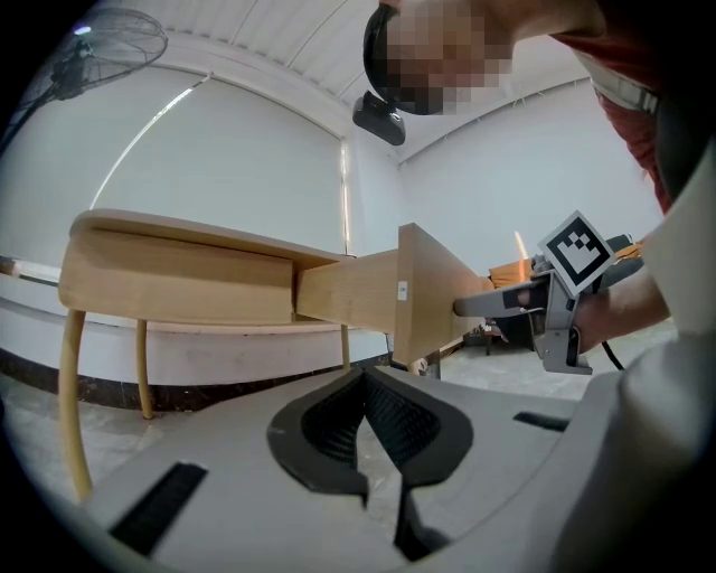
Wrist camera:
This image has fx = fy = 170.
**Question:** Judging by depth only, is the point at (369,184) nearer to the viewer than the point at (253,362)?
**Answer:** No

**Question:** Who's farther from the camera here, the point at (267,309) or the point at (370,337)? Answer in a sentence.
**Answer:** My answer is the point at (370,337).

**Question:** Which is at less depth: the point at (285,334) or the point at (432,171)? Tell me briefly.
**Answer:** Looks like the point at (285,334).

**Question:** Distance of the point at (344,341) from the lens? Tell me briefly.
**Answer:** 76.7 cm from the camera.

